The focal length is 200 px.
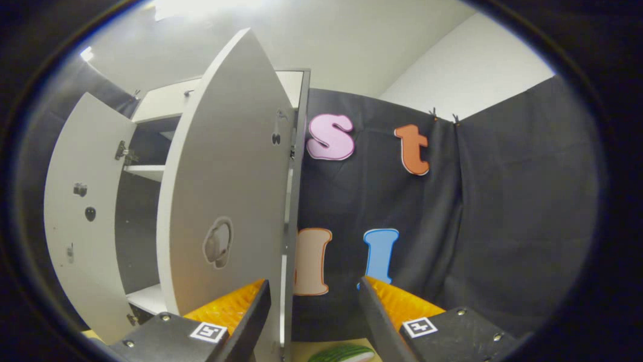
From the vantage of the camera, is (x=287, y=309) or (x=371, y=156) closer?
(x=287, y=309)

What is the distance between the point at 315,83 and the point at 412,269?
2.157 meters

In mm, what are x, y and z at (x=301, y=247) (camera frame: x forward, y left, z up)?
(651, 69, -269)

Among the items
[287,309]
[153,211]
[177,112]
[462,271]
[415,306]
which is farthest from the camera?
[462,271]

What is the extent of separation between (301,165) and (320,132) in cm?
43.5

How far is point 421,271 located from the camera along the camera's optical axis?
0.700m

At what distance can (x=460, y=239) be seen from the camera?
73.5 cm

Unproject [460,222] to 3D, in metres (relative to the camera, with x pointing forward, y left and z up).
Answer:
(0.763, -0.699, -0.208)

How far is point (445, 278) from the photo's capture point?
71.1 cm

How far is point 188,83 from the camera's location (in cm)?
37.9

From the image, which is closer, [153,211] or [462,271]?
[153,211]

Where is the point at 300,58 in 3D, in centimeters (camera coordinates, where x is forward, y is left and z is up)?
(153.8, 17.7, 137.9)

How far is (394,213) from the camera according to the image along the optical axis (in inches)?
29.03

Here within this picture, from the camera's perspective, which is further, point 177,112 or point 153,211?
point 153,211

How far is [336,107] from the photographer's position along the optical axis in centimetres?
80.0

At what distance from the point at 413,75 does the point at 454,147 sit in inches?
42.24

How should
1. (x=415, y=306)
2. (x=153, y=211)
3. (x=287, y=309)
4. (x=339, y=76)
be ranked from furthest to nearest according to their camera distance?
(x=339, y=76), (x=153, y=211), (x=287, y=309), (x=415, y=306)

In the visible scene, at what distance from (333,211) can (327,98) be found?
56.3 cm

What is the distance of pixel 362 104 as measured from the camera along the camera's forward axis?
0.826 meters

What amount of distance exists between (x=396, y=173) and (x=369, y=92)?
1.753 m

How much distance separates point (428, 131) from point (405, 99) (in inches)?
35.09

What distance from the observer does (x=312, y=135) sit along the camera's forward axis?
0.743 meters

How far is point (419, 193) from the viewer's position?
0.777 metres
